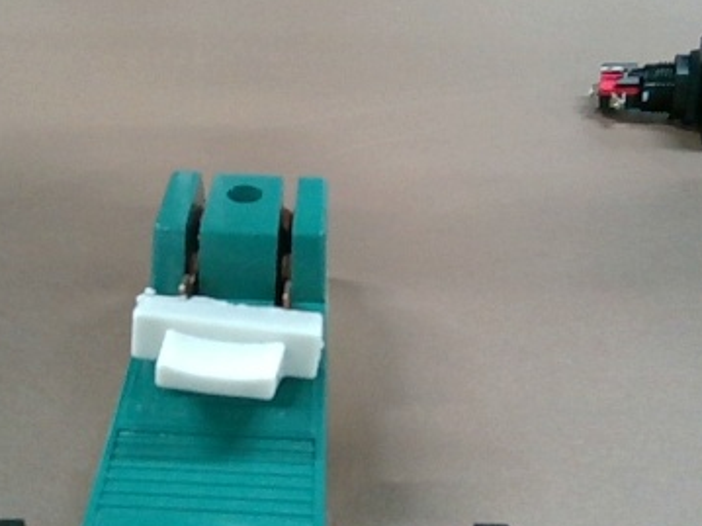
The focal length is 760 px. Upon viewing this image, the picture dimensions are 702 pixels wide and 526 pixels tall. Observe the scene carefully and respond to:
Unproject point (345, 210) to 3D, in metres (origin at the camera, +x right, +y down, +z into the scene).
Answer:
(-0.002, -0.019, 0.277)

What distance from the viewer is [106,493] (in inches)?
5.34

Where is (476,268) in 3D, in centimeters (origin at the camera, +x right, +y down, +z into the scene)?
(4.1, 0.2, 25.4)

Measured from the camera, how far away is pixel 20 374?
198mm

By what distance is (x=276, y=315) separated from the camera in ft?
0.53

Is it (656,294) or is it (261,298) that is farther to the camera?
(656,294)

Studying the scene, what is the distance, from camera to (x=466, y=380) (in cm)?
21.0

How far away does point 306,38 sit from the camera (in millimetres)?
420

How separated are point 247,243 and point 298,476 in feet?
0.19

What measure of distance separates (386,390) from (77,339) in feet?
0.29

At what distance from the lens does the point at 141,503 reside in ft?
0.44

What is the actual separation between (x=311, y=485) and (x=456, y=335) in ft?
0.31

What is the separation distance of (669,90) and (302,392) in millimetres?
265

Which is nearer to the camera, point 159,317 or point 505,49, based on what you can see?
point 159,317

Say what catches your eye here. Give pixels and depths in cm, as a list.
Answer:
- dark-green rectangular load switch (218, 429): 14.9 cm

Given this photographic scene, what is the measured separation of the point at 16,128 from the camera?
0.31 metres

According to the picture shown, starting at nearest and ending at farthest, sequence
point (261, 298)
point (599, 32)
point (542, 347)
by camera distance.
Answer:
point (261, 298)
point (542, 347)
point (599, 32)

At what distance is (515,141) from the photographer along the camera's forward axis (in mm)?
333
